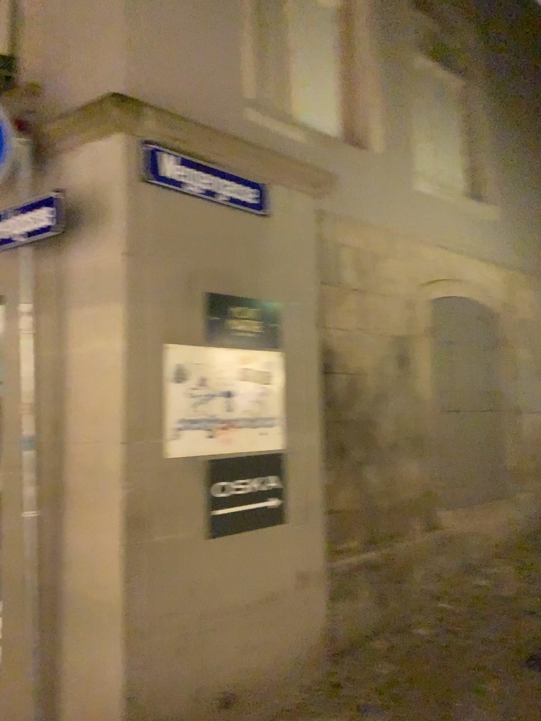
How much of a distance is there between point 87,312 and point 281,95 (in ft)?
6.83

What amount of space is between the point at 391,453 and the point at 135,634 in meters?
2.17

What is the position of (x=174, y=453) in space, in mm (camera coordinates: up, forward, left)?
(-494, 2953, 464)

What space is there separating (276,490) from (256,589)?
525mm

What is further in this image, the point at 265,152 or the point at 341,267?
the point at 341,267

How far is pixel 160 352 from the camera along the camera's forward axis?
295 centimetres

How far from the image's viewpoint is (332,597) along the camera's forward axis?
364cm

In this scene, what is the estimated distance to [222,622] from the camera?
9.96ft

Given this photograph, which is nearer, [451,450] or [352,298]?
[352,298]

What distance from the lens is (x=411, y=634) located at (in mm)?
3816

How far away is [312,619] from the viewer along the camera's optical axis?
347cm

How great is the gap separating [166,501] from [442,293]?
2953 mm

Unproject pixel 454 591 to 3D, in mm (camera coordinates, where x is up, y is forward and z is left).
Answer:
(-1723, 4344, -1329)

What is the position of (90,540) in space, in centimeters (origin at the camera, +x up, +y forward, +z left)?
(-93, 296, 88)

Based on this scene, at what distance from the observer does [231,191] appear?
3.30 metres

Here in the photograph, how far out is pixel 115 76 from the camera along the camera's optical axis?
3340 millimetres

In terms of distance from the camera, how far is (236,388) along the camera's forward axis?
3.25 metres

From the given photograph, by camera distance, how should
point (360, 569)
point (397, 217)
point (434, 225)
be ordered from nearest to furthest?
point (360, 569) → point (397, 217) → point (434, 225)

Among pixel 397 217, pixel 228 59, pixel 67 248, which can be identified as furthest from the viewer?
pixel 397 217

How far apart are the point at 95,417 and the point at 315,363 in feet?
4.46

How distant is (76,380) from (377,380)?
207 centimetres

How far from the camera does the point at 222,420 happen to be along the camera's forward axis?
3.17m
